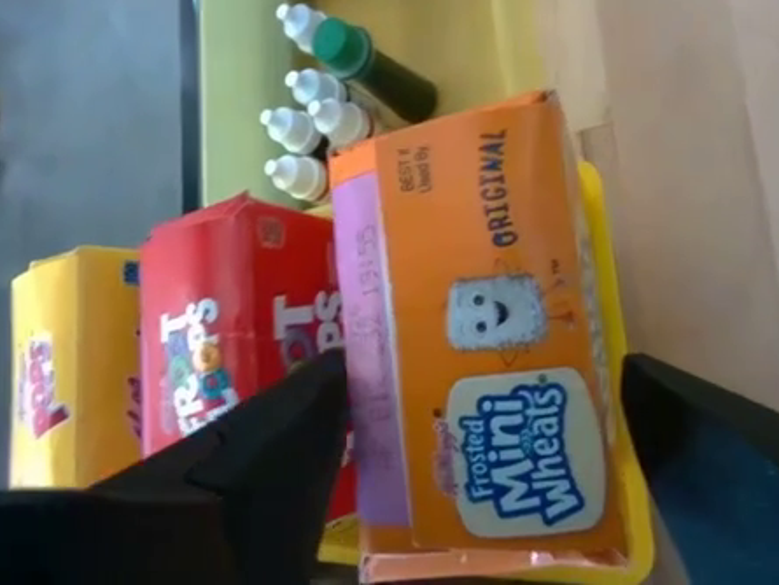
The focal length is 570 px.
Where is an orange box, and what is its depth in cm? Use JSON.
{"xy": [475, 333], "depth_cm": 8.0}
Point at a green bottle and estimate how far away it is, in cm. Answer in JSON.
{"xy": [347, 53], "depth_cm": 19.7}
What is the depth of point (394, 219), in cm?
8.6
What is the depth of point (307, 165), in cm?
23.2
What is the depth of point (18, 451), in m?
0.145
